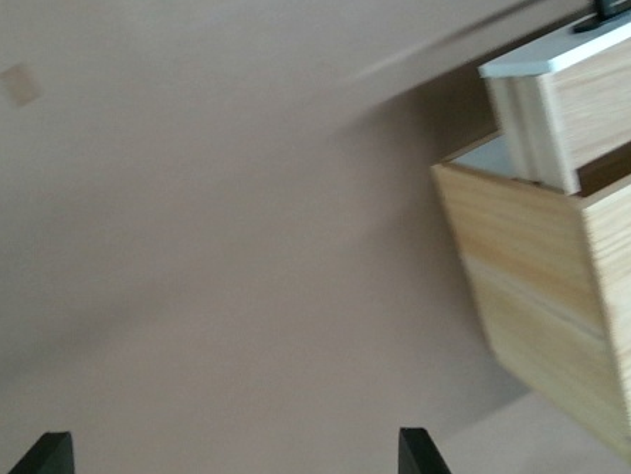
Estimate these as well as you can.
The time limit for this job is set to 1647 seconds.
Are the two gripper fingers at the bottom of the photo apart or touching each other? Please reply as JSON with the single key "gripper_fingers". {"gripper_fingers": "apart"}
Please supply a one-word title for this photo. Woodwork
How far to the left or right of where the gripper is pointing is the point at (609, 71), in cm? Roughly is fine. Right by 25 cm.
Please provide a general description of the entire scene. The photo shows a plain, pale surface seen at a tilt, with a light wooden box-like structure at the right edge and a smaller wooden piece with a pale top resting on it. The tips of two dark gripper fingers are visible along the bottom edge. The image is somewhat blurry, and soft shadows fall across the surface.
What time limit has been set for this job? The time limit for this job is 1647 seconds.
